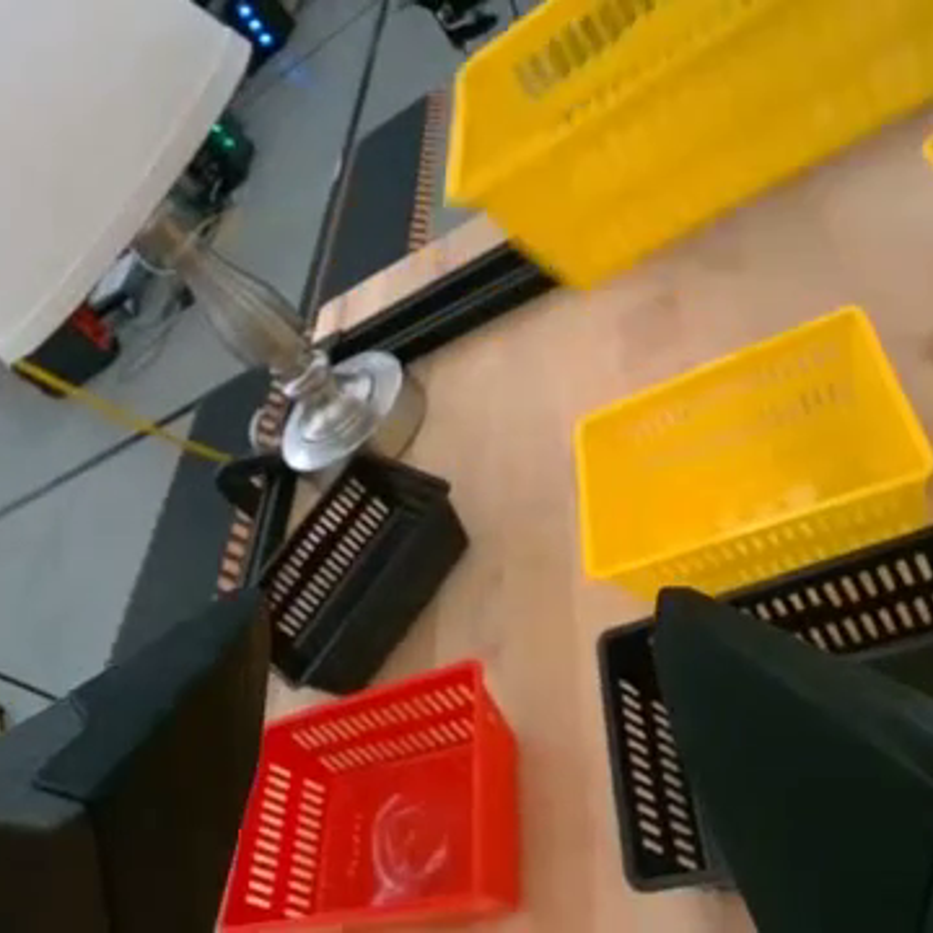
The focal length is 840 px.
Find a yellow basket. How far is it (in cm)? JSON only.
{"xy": [755, 467], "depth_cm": 44.3}
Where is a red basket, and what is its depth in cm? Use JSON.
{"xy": [379, 840], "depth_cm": 45.0}
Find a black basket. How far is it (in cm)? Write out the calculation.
Pixel: (392, 574)
Opposite edges: (281, 672), (429, 475)
Apparent span = sqrt((429 - 281)^2 + (672 - 475)^2) = 246 px
True span ≈ 15.8 cm
Distance from the camera = focal length * true span / apparent span = 840 * 15.8 / 246 = 54.0 cm
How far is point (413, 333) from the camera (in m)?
0.733
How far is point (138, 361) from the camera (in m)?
4.017
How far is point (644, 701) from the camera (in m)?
0.371
